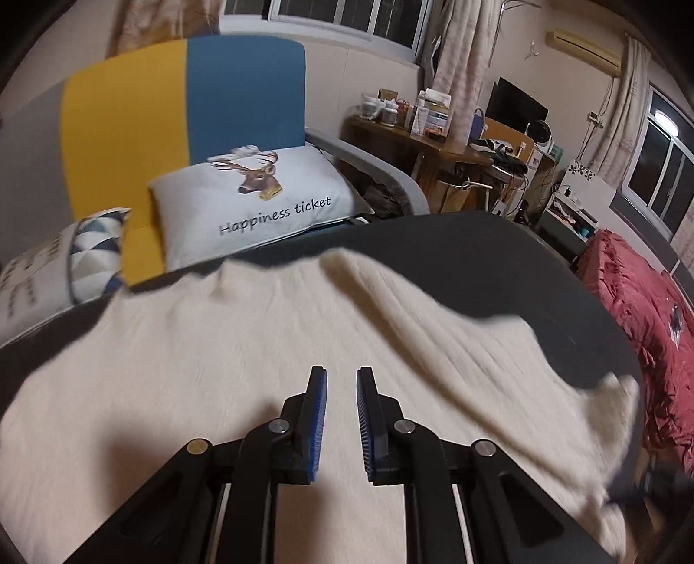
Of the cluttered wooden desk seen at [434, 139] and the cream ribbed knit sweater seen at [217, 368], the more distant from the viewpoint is the cluttered wooden desk.
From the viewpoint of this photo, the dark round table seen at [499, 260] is 14.5 inches away.
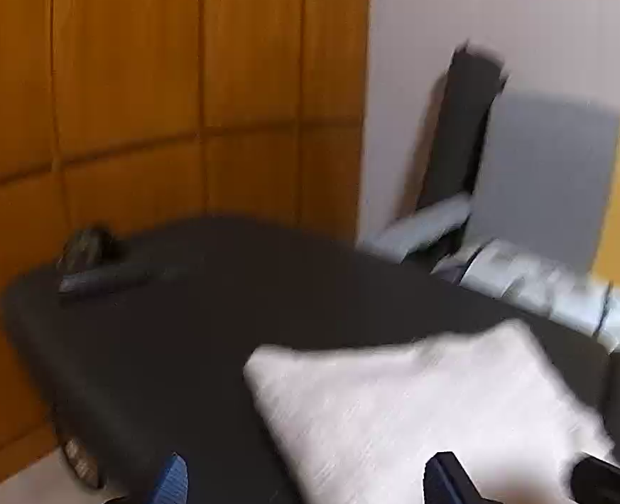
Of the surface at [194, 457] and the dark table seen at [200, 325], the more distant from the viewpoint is the dark table seen at [200, 325].
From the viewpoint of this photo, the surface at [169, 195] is 41.6 inches away.
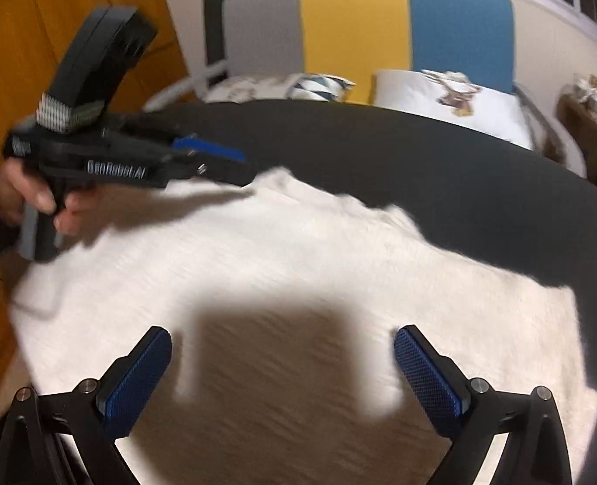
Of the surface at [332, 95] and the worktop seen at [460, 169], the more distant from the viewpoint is the surface at [332, 95].
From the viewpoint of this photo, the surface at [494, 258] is 6.9 inches away.
